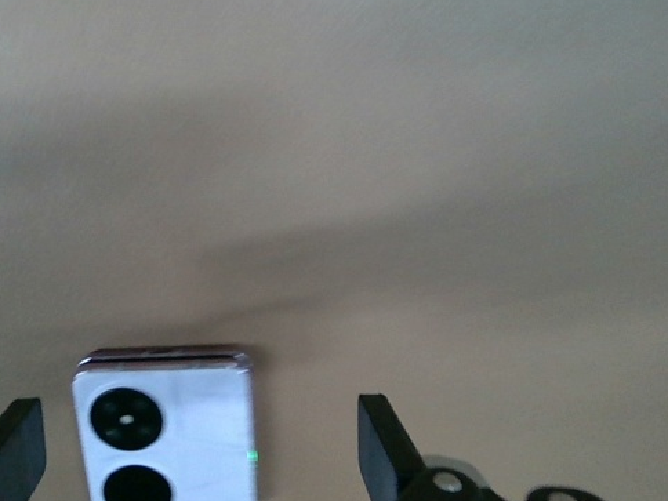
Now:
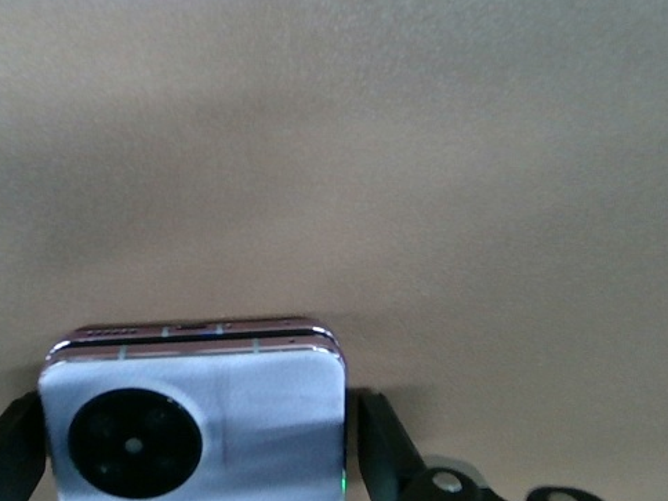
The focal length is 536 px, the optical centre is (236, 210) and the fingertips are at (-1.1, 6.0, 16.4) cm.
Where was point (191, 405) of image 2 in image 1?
[158, 398]
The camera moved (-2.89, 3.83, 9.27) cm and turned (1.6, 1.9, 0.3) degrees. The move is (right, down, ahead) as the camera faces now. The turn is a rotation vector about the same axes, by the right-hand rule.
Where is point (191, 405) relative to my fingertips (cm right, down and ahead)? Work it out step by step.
Match in image 1: (158, 398)
Lens distortion: small
Without the rotation = (158, 398) rotated by (-1.6, -1.9, -0.3) degrees = (140, 417)
Parallax in x = 140 - 191 = -51 px
Pixels from centre = 140 - 236 = -96 px
Depth = (focal length * move right - pixels from centre * move ahead) / parallax = (536 * (-2.89) - (-96) * 9.27) / (-51) = (-1549.04 - (-889.92)) / (-51) = -659.12 / (-51) = 12.9 cm
Right of the camera = (x - centre x) * depth / focal length = (191 - 236) * 12.9 / 536 = -1.1 cm
Down from the camera = (y - centre y) * depth / focal length = (405 - 210) * 12.9 / 536 = 4.7 cm
From the fingertips = (right, down, depth) - fingertips = (-1.1, 4.7, 12.9) - (-1.1, 6.0, 16.4) = (0.0, -1.3, -3.5) cm
Between the fingers? maybe
